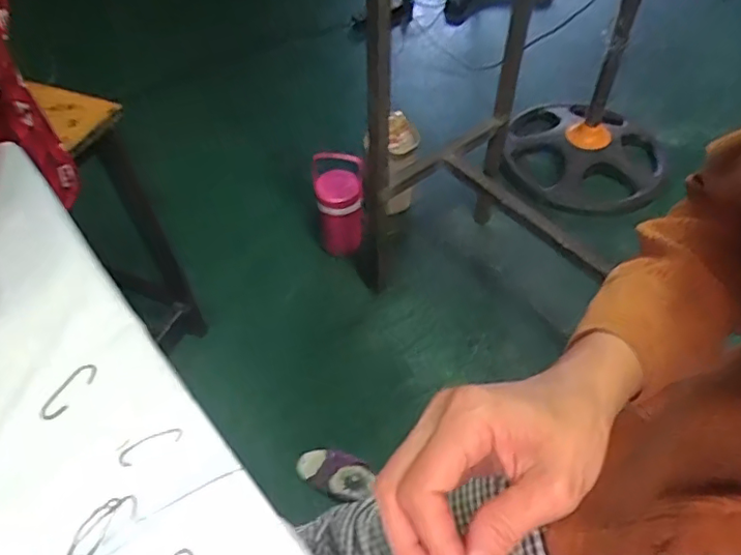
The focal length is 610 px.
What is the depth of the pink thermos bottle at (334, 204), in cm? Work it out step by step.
Opposite edges: (337, 152), (337, 256)
True size ≈ 25.1 cm
Size in pixels = 256 - 152 = 104 px
Depth = focal length · true size / size in pixels = 610 · 25.1 / 104 = 147.2 cm
